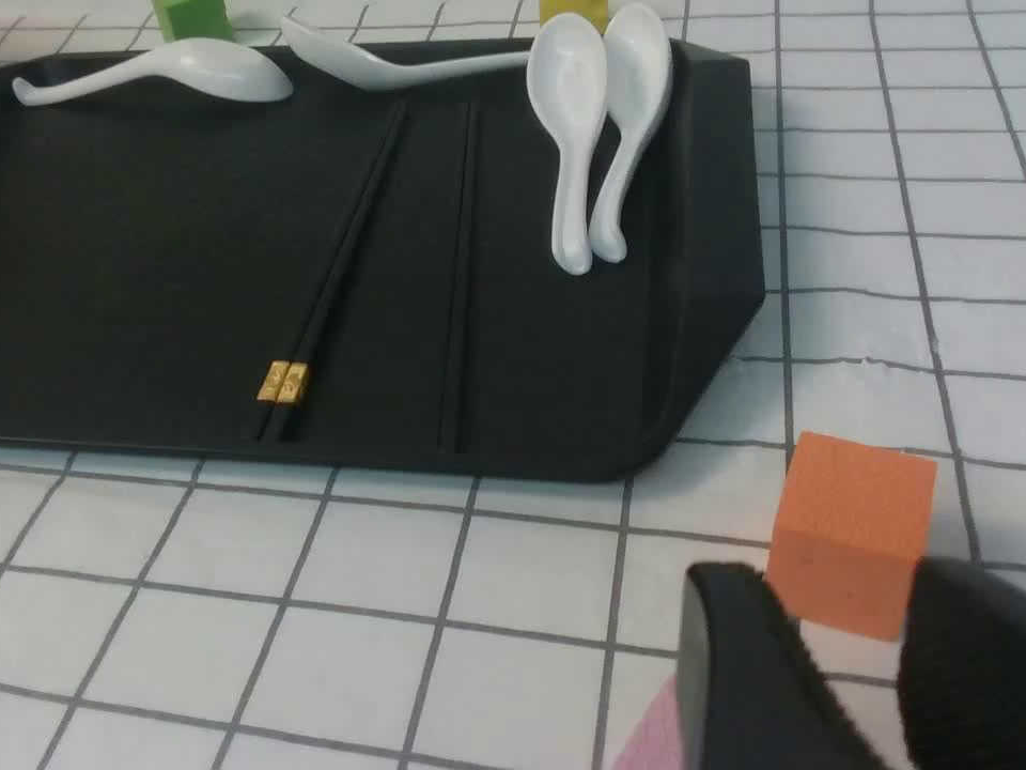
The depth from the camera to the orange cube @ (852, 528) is 230 millimeters.
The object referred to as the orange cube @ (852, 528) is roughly 48 millimeters long.
